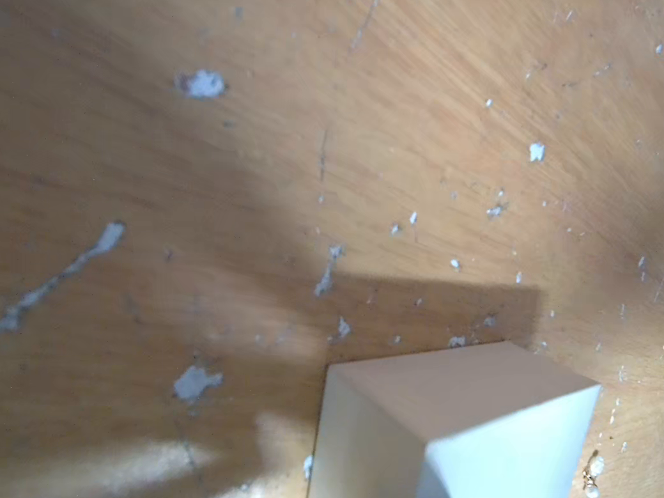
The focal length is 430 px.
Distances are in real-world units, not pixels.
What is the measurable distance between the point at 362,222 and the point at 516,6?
71 millimetres

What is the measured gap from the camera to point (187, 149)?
79mm

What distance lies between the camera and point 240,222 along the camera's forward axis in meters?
0.087

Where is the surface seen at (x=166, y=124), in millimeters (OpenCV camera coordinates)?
(-27, -19, 77)

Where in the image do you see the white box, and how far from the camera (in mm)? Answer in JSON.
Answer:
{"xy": [441, 422], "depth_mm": 85}

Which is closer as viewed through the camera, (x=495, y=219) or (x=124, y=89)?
(x=124, y=89)

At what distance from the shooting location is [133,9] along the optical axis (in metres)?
0.072

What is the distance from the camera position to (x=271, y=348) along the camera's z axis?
0.097 meters

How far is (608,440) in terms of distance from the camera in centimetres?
24.7

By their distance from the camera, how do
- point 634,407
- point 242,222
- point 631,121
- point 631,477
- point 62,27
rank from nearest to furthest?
point 62,27, point 242,222, point 631,121, point 634,407, point 631,477

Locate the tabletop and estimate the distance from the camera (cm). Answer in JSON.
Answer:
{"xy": [142, 170], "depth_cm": 7.6}

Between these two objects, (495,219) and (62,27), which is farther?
(495,219)

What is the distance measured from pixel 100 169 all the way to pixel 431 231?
0.257ft

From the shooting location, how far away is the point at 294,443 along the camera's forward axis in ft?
0.350

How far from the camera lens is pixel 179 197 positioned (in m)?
0.080

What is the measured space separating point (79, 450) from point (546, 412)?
4.07 inches

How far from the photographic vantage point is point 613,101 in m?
0.157

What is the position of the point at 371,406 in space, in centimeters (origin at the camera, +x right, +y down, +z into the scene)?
(0.9, 3.3, 9.1)

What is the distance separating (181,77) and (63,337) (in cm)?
4.5
